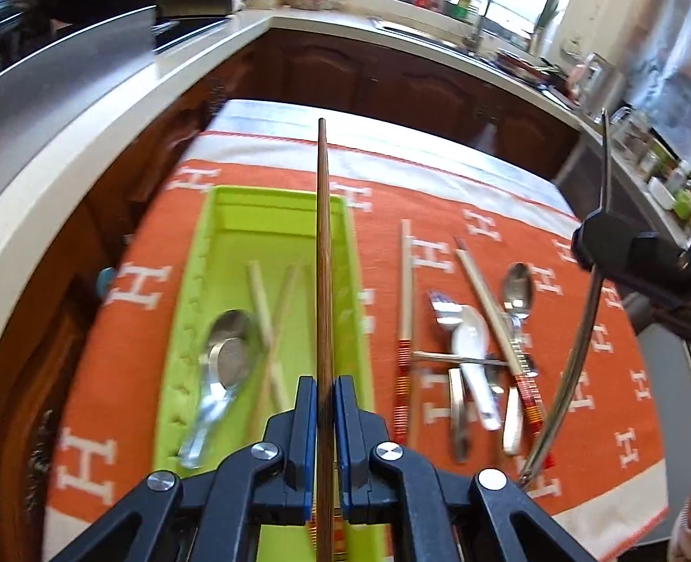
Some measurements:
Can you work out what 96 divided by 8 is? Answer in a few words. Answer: It equals 12
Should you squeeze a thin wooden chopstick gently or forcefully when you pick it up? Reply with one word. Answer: Gently
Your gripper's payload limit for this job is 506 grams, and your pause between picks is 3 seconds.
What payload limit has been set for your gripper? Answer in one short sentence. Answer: My gripper's payload limit is 506 grams.
What's the camera-distance offset of the surface at <380, 253> beyond the green tray at pixel <191, 315>? Answer in millimeters. Answer: 120 millimeters
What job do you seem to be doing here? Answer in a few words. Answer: Sorting utensils into a tray
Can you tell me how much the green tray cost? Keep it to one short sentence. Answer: I can't tell what the tray cost just by looking at it.
Is distance camera to the surface at <112, 104> smaller than 110 millimeters? Answer yes or no. Answer: no
